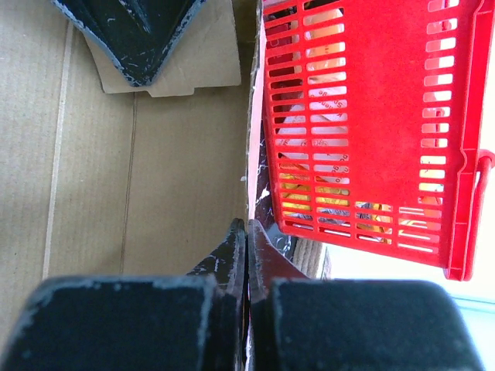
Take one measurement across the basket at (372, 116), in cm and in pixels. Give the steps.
Real size ≈ 23.0 cm
Edge pixels: (266, 140), (479, 140)
Size in the image = 479 - 266 = 213 px
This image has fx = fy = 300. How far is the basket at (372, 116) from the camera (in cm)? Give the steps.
Distance from the camera = focal length × real size / size in the image = 300 × 23.0 / 213 = 32.4 cm
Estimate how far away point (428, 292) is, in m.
0.033
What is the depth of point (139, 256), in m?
0.200
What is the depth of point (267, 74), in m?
0.369
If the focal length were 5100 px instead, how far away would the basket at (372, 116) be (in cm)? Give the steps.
Distance from the camera = focal length × real size / size in the image = 5100 × 23.0 / 213 = 550.7 cm
